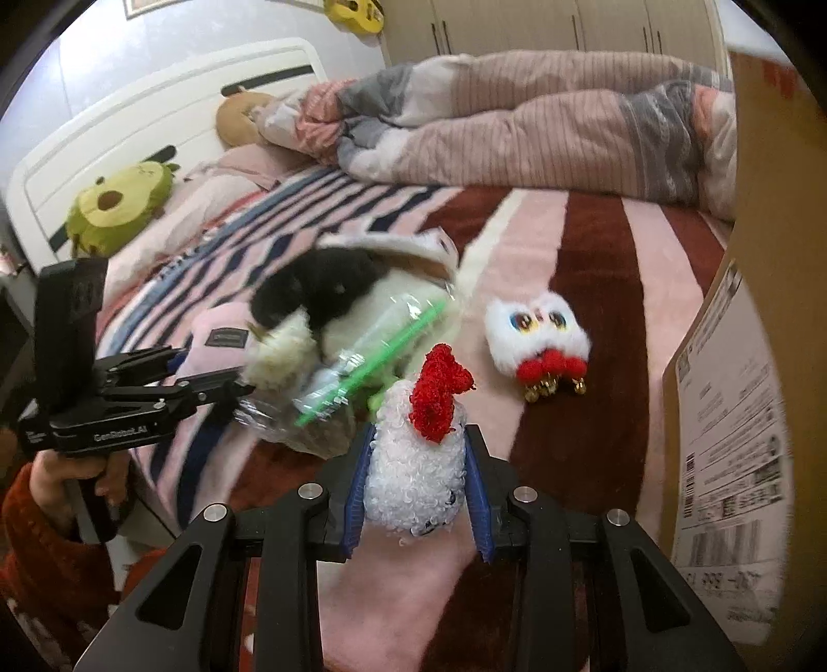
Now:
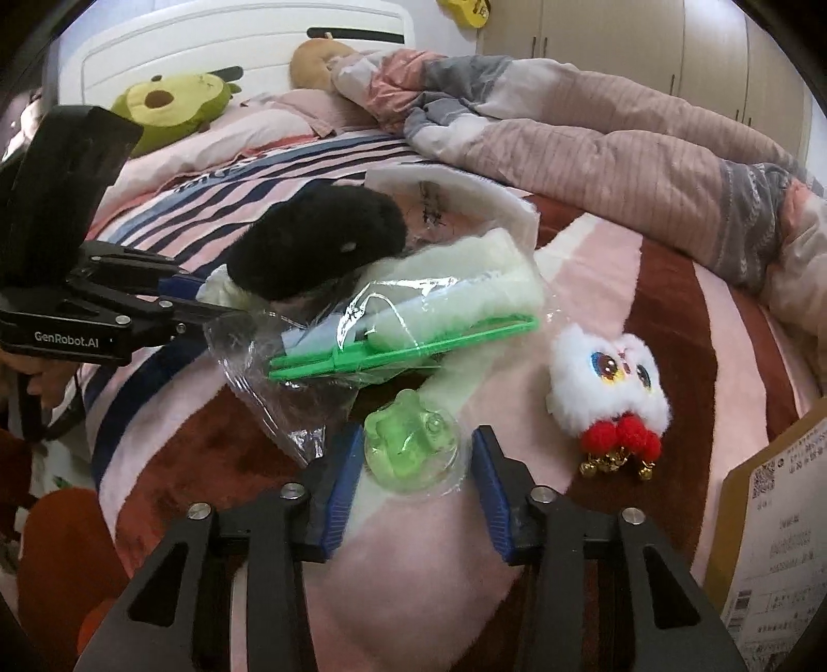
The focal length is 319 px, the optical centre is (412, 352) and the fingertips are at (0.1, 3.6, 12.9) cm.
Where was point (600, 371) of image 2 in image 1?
[518, 327]
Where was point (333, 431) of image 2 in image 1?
[352, 438]
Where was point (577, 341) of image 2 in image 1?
[497, 311]
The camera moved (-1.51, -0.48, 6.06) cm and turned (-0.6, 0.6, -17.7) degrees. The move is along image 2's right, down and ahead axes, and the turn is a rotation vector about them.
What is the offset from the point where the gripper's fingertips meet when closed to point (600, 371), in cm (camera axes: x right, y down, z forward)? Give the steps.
Same point in image 1: (518, 327)
Lens distortion: too large to triangulate
Estimated depth ≈ 10.7 cm
Right of the camera ≈ 7.2 cm
Down from the camera ≈ 0.7 cm
Offset = (right, down, depth) − fingertips = (7.2, 0.7, 10.7) − (0.1, 3.6, 12.9) = (7.1, -2.9, -2.2) cm
If I closed now, would that point be between the fingertips? no
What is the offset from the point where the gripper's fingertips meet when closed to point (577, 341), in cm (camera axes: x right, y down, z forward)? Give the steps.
Same point in image 1: (497, 311)
Lens distortion: too large to triangulate
Estimated depth ≈ 11.8 cm
Right of the camera ≈ 6.7 cm
Down from the camera ≈ -0.5 cm
Offset = (right, down, depth) − fingertips = (6.7, -0.5, 11.8) − (0.1, 3.6, 12.9) = (6.6, -4.1, -1.1) cm
If I closed now, would that point be between the fingertips? no
